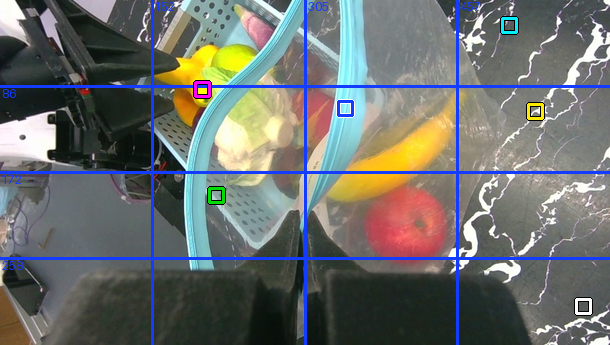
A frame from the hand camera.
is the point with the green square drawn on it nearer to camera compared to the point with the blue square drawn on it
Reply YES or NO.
NO
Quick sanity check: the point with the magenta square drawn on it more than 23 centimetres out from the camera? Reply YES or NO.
YES
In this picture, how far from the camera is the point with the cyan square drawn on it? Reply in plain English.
In this image, the depth of the point with the cyan square drawn on it is roughly 31.1 centimetres.
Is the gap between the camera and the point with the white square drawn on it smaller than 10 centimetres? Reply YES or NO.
NO
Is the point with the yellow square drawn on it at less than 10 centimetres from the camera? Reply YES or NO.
NO
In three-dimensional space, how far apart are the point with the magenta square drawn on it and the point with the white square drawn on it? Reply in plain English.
The vector from the point with the magenta square drawn on it to the point with the white square drawn on it has a length of 41.2 centimetres.
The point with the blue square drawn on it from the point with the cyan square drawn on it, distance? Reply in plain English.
From the point with the blue square drawn on it to the point with the cyan square drawn on it it is 29.8 centimetres.
